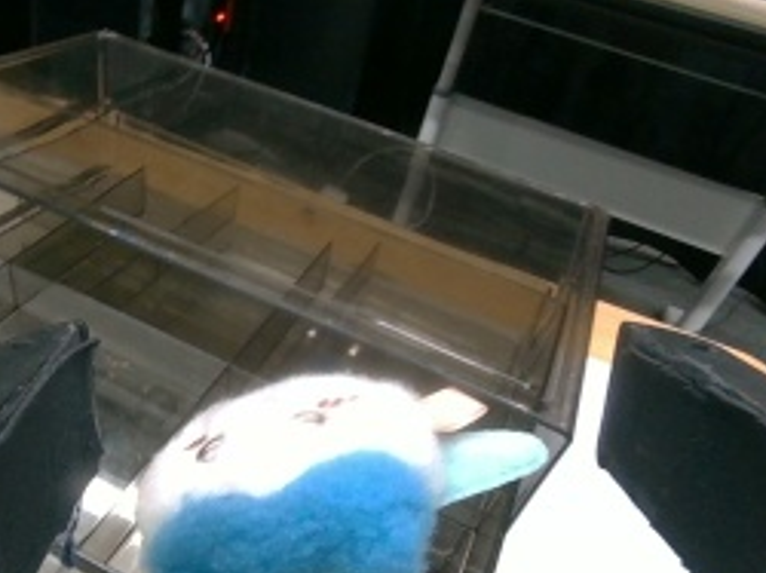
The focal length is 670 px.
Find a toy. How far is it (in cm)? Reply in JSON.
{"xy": [307, 504], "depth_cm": 11.6}
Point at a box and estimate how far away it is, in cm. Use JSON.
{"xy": [185, 249], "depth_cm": 17.6}
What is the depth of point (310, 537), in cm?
11.4
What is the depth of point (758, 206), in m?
1.41
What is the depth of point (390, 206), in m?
0.27
